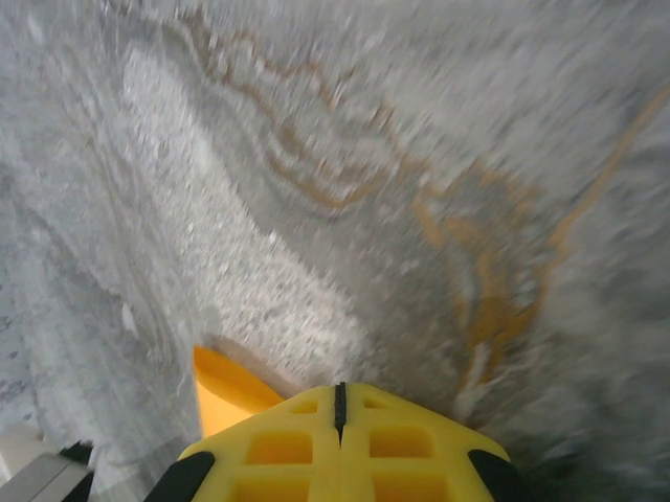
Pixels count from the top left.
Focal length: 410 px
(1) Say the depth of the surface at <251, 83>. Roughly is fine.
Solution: 10 centimeters.
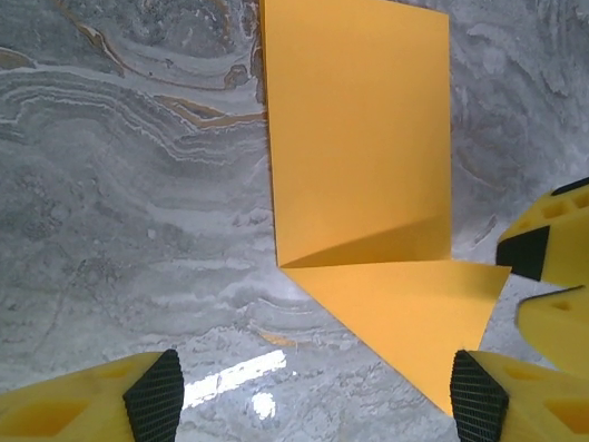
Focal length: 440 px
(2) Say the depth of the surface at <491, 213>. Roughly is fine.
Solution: 23 centimeters.
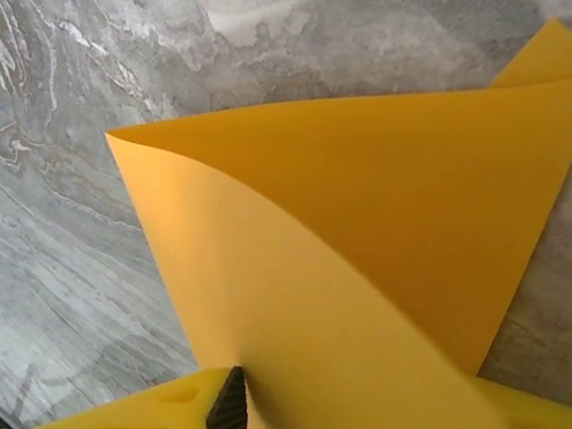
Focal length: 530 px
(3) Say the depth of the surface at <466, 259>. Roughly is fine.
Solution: 7 centimeters.
